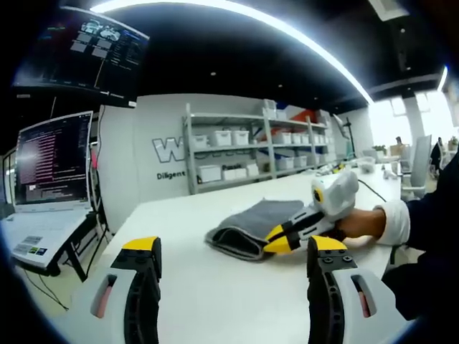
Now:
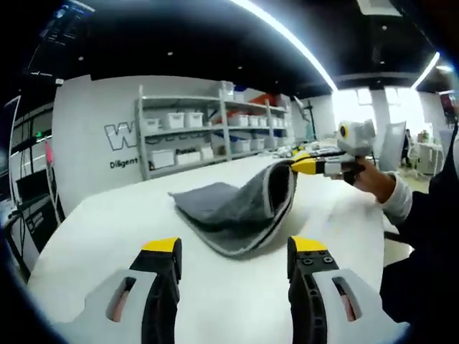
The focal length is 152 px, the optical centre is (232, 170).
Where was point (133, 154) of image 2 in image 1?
[180, 167]
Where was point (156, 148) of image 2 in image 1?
[204, 163]
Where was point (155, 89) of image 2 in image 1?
[201, 107]
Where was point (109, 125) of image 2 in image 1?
[157, 139]
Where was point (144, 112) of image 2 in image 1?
[192, 129]
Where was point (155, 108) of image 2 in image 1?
[202, 125]
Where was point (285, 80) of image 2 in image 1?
[323, 96]
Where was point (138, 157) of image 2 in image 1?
[185, 170]
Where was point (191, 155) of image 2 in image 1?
[237, 171]
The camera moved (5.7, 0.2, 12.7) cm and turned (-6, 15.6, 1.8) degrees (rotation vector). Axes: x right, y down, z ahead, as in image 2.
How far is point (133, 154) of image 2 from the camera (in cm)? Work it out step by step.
Match in image 1: (180, 167)
Lens distortion: too large to triangulate
Estimated depth ~ 226.7 cm
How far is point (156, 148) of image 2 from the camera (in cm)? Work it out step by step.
Match in image 1: (204, 163)
Lens distortion: too large to triangulate
Estimated depth ~ 257.0 cm
